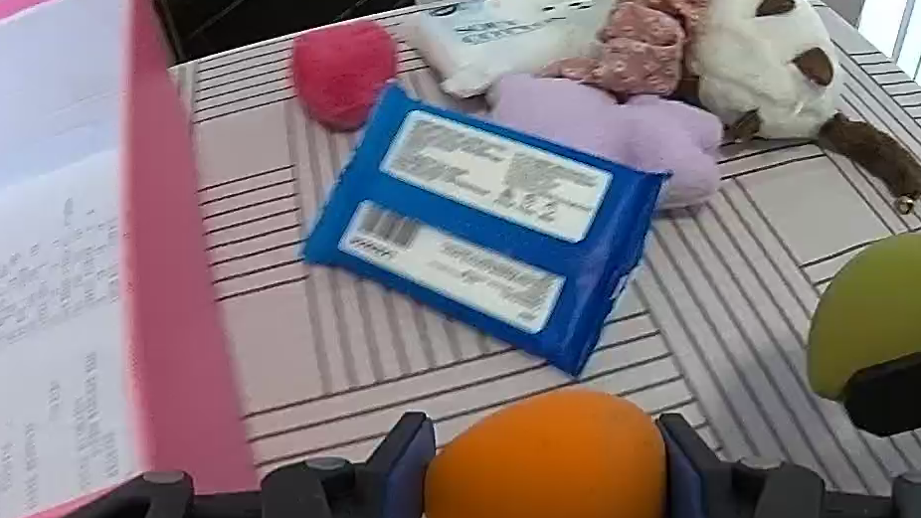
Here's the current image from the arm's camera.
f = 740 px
1. Suppose a lens blur is added that grows stronger with distance from the camera. Which of the orange egg-shaped sponge or the white wipes pack near column 523, row 28 would be more blurred?
The white wipes pack.
2. If the lilac plush were slid sideways to the nearer side edge of the photo, which edge would it reach, left or right?
Right.
3. When passing the white-brown plush cat over to the white wipes pack near column 523, row 28, does the object travel rightward in the photo?
No.
4. To fix the centring error on the white-brown plush cat, should the camera be rotated left or right?
Right.
5. If this photo were flipped left-to-right, would the orange egg-shaped sponge be to the left or right of the red plush heart?
Left.
6. If the robot finishes with the blue wipes pack near column 483, row 222 and moves on to the lilac plush, is its sideways motion in the image to the right or left?
Right.
